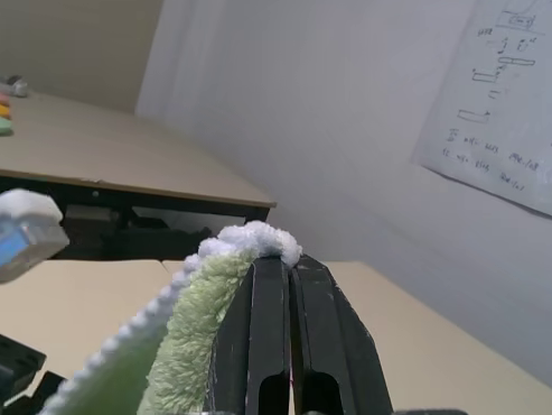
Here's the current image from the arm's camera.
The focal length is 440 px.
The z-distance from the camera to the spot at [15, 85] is 1.59 m.
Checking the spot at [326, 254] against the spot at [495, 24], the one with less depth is the spot at [495, 24].
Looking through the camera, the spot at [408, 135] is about 1.46 m away.
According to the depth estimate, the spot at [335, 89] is 1.67 m from the camera.
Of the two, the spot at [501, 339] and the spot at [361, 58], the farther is the spot at [361, 58].
